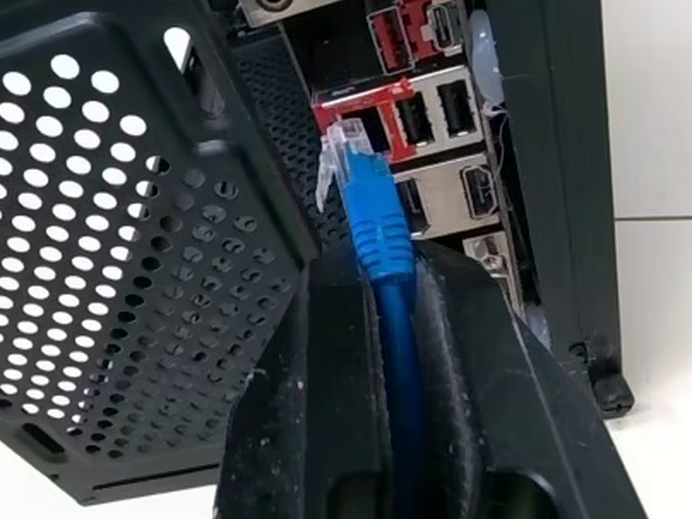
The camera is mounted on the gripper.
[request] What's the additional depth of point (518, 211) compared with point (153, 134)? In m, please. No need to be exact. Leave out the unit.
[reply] 0.03
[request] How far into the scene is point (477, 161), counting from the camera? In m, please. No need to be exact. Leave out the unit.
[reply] 0.15
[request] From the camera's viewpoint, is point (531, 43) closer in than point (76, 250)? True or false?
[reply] true
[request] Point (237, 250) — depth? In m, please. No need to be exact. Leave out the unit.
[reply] 0.16
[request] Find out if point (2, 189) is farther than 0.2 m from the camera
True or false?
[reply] false
